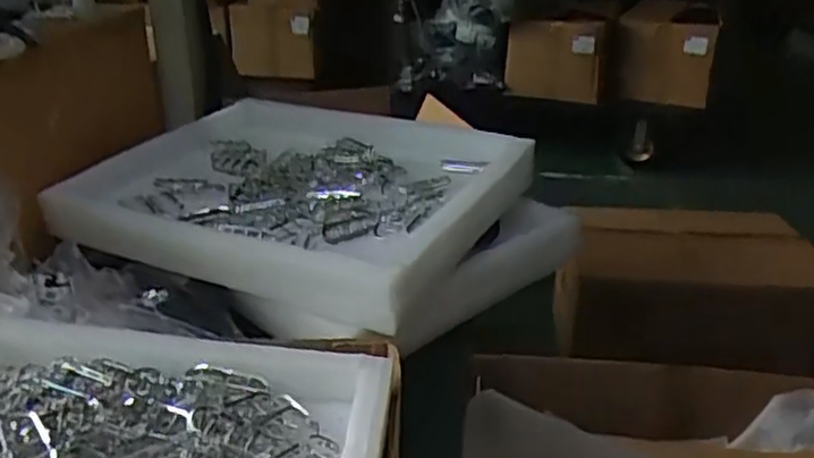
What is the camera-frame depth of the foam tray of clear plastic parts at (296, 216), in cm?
67.5
